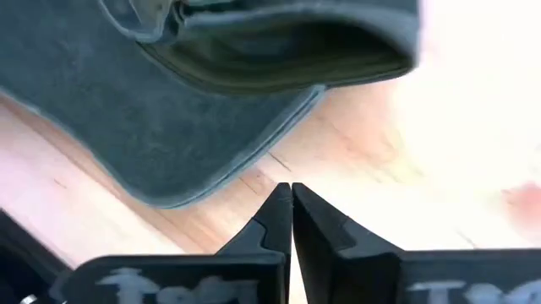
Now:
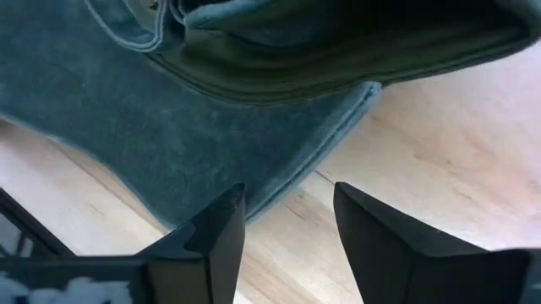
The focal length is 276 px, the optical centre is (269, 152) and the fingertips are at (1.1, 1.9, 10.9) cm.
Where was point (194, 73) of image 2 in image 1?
[181, 66]
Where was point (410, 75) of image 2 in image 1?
[345, 84]
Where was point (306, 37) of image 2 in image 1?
[274, 50]
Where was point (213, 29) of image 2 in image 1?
[204, 33]
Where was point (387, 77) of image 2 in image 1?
[330, 82]
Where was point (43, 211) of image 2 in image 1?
out of view
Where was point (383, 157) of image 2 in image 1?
[322, 145]
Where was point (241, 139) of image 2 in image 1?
[215, 123]
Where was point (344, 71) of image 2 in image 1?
[301, 77]
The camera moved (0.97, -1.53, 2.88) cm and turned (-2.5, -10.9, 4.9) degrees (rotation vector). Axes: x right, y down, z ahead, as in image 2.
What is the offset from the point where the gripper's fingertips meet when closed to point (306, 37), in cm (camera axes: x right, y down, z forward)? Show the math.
Same point in image 1: (274, 50)
Lens distortion: small
Corrected for the turn = (274, 50) rotated by (2.5, 10.9, -4.9) degrees = (318, 32)
Disparity in x = 318 - 306 = 12 px
Pixels from centre = 318 - 269 = 49 px
Depth = (focal length * move right - pixels from centre * move ahead) / disparity = (276 * 0.97 - 49 * 2.88) / 12 = (267.72 - 141.12) / 12 = 126.6 / 12 = 10.5 cm
Right of the camera = (x - centre x) * depth / focal length = (306 - 269) * 10.5 / 276 = 1.4 cm
Down from the camera = (y - centre y) * depth / focal length = (37 - 152) * 10.5 / 276 = -4.4 cm
From the fingertips = (right, down, depth) - fingertips = (1.4, -4.4, 10.5) - (1.1, 1.9, 10.9) = (0.3, -6.3, -0.4) cm
Between the fingers? no
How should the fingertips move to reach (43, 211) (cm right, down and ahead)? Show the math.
Same point in image 1: out of view, so can't triangulate
Estimated depth ≈ 19.0 cm
Right of the camera ≈ -15.8 cm
Down from the camera ≈ 4.1 cm
From the fingertips = (right, down, depth) - fingertips = (-15.8, 4.1, 19.0) - (1.1, 1.9, 10.9) = (-16.9, 2.2, 8.1) cm
Between the fingers? no
